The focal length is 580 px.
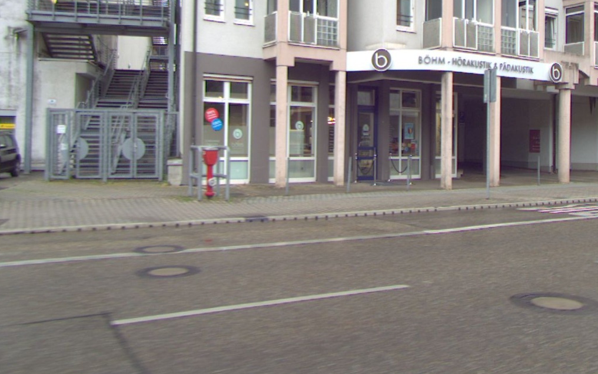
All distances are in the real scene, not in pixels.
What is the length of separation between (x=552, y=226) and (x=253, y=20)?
38.2 ft

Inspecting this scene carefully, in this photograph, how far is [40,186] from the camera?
15.7 meters

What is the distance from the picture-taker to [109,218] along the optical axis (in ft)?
37.6

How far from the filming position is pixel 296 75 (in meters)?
19.4

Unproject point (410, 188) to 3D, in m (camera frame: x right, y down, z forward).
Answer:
(3.37, 0.04, 17.33)

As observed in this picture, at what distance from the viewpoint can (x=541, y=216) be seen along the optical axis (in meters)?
12.0

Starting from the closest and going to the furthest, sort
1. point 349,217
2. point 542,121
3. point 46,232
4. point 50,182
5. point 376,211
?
point 46,232 < point 349,217 < point 376,211 < point 50,182 < point 542,121

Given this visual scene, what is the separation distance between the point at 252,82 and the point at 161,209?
7.25 metres

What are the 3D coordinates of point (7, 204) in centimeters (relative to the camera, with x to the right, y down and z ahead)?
(-605, 32, 1256)

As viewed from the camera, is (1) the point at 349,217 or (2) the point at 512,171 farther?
(2) the point at 512,171

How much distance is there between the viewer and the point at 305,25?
59.2 feet

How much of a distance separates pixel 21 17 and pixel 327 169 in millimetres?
14203

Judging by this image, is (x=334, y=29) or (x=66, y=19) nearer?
(x=334, y=29)

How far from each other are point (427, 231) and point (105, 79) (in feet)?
70.5

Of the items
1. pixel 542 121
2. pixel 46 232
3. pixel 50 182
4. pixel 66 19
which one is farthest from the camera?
pixel 542 121

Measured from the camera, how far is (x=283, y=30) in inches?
696

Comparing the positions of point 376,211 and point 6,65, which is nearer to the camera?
point 376,211

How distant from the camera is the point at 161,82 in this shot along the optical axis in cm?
2831

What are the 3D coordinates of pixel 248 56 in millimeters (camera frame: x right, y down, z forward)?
(-1601, -4043, 18470)

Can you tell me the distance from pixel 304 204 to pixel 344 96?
7688mm

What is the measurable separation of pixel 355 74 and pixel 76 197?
391 inches

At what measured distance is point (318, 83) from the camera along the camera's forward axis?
19.8m

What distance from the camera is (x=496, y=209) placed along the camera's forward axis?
13.6m
